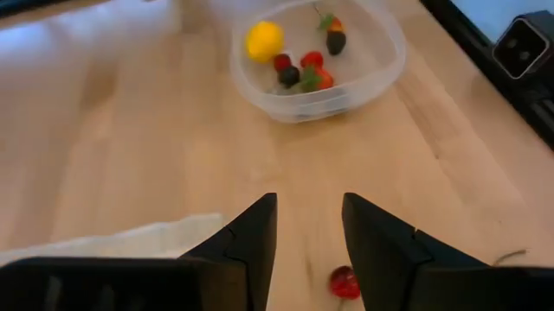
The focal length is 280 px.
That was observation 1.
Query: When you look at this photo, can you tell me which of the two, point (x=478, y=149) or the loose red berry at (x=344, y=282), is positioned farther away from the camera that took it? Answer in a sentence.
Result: That would be point (x=478, y=149).
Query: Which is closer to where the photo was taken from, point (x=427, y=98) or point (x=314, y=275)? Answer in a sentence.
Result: That would be point (x=314, y=275).
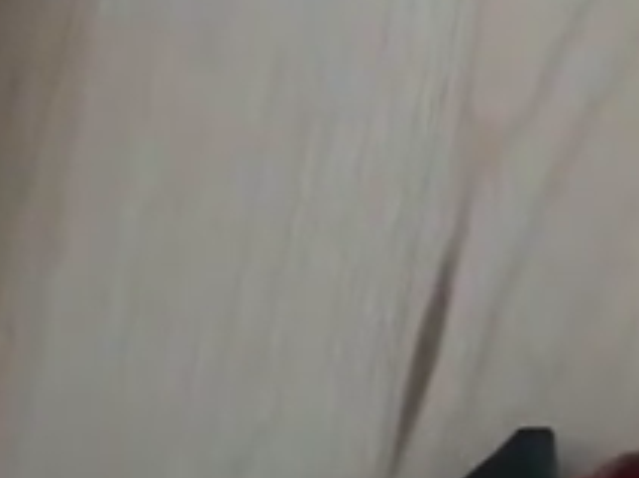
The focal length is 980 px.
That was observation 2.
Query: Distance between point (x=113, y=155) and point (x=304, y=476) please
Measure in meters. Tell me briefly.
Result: Just about 0.042 meters.
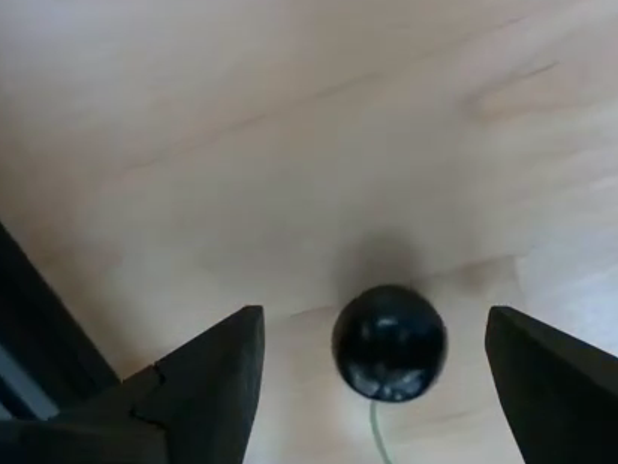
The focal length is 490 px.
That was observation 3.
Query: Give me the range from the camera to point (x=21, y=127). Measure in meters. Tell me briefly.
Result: 0.102 meters from the camera.
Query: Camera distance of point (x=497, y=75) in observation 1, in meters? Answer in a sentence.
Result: I'd estimate 0.290 meters.
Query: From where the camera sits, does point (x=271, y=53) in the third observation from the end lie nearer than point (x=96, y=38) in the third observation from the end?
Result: Yes
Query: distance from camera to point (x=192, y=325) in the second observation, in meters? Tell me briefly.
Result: Somewhere near 0.110 meters.
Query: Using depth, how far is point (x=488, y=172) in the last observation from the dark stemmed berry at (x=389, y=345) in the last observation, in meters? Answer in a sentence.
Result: That's roughly 0.043 meters.
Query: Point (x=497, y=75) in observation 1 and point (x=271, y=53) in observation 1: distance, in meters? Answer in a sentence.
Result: My estimate is 0.242 meters.
